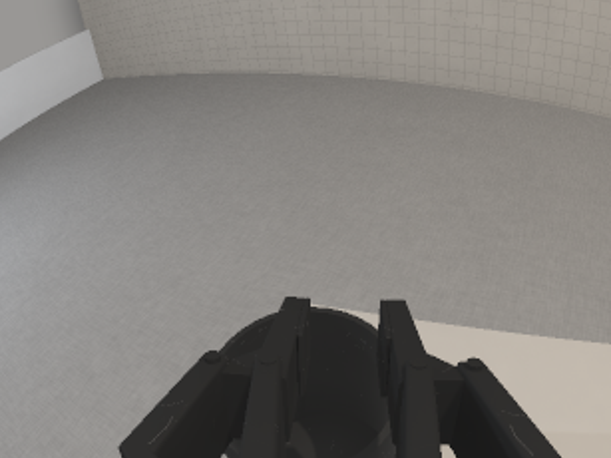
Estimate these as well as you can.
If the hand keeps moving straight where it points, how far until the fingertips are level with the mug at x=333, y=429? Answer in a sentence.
In the pointing direction, the distance still to close between the jaws and the mug at x=333, y=429 is 7 centimeters.
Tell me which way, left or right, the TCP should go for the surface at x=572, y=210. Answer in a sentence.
The surface at x=572, y=210 lies to the gripper's right.
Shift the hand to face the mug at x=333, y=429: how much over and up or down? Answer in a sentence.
For the TCP to aim directly at the mug at x=333, y=429, the required in-plane correction is 1 centimeter to the left and 11 centimeters down.
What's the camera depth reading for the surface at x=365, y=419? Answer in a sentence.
Measured from the camera, the surface at x=365, y=419 is 25 centimeters away.
